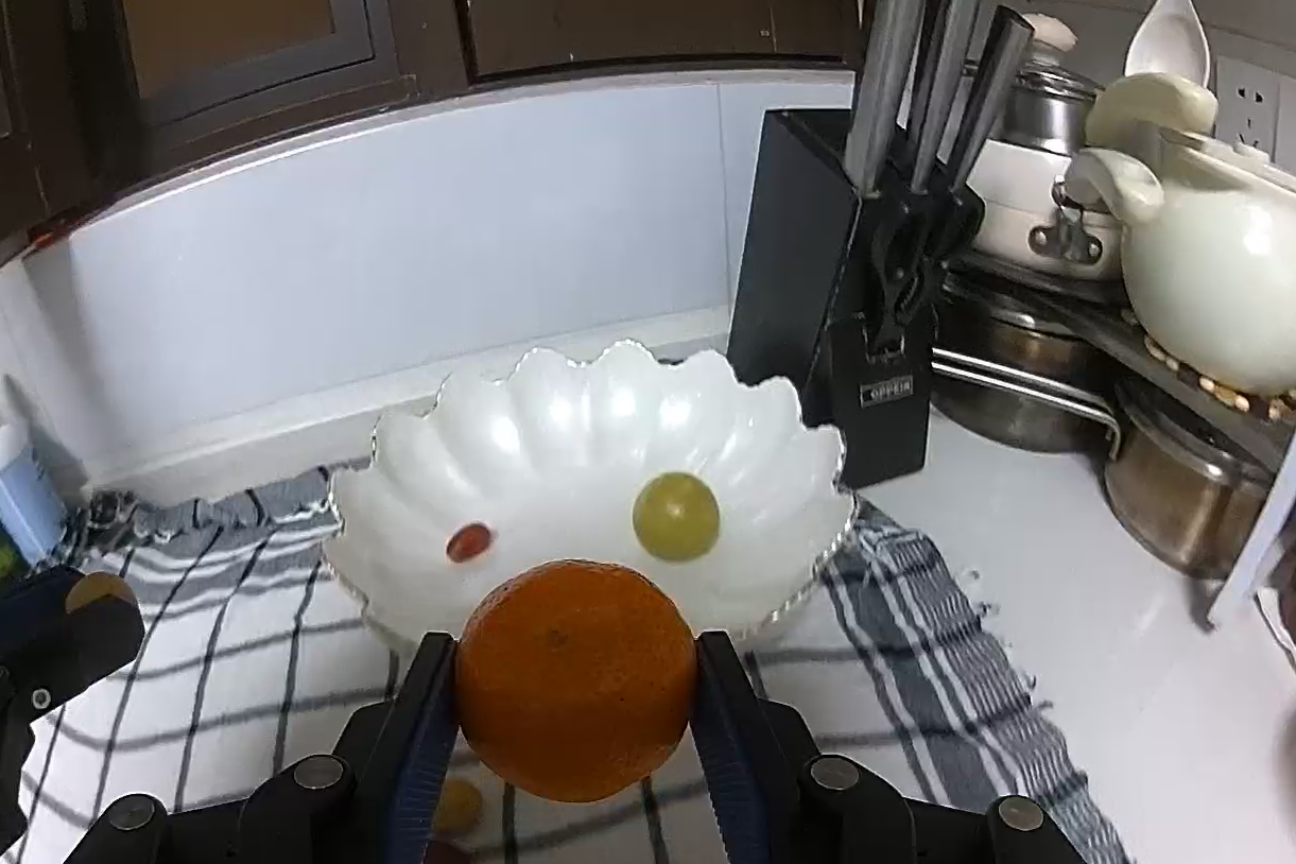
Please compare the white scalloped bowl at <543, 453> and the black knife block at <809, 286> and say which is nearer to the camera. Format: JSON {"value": "black knife block"}
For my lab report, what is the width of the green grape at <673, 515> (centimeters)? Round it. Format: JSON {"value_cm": 5}
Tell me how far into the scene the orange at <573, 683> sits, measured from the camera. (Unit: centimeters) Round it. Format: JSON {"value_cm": 10}
